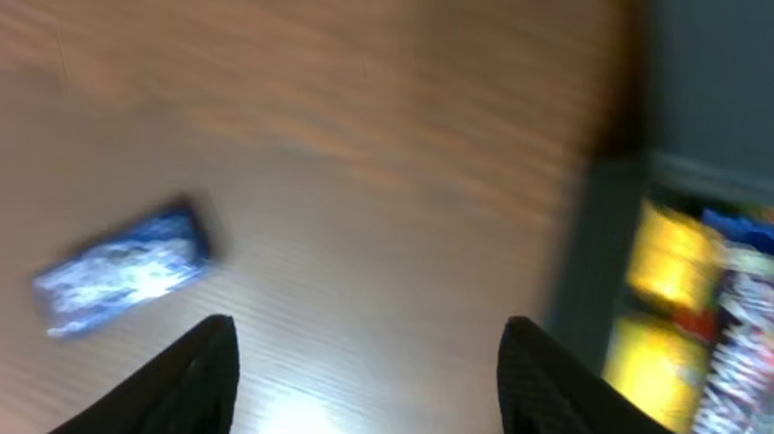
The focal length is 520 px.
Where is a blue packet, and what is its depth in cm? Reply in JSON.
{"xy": [141, 264], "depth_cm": 26.2}
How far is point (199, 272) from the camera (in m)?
0.27
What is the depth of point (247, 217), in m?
0.28
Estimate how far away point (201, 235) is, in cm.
27.3
